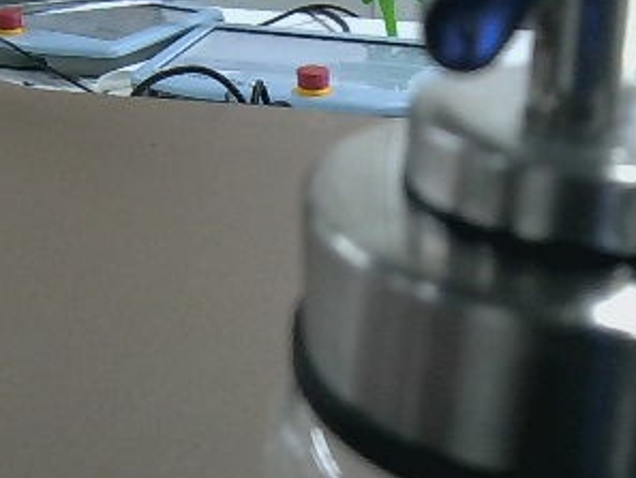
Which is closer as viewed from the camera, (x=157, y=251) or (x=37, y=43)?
(x=157, y=251)

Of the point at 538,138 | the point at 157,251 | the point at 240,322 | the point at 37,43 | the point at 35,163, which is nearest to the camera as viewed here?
the point at 538,138

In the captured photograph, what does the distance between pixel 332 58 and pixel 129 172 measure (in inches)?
20.08

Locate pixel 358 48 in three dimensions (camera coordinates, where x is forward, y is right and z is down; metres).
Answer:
(1.053, 0.044, -0.197)

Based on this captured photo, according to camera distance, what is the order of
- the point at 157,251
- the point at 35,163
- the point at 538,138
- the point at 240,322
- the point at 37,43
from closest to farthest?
the point at 538,138
the point at 240,322
the point at 157,251
the point at 35,163
the point at 37,43

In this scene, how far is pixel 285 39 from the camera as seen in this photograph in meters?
1.072

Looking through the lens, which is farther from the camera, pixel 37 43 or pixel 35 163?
pixel 37 43

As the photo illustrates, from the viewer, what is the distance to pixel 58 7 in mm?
1078

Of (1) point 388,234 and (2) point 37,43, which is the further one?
(2) point 37,43

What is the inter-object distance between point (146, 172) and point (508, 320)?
34.4 centimetres

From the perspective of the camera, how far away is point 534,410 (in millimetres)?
216

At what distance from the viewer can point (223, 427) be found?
329mm

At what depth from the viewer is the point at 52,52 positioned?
997mm

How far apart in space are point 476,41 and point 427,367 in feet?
0.238

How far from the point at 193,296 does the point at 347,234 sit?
16.6 centimetres

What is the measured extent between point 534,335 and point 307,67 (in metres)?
0.710

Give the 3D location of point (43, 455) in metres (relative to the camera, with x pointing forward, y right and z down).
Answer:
(0.316, -0.085, 0.068)

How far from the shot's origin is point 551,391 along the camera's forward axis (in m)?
0.215

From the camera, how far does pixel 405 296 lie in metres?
0.229

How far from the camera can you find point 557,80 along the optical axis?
23.8 cm

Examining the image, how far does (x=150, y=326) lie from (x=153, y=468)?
87 millimetres

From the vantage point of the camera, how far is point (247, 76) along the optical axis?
37.01 inches

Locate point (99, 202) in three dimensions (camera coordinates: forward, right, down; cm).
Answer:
(49.4, -10.4, -1.7)
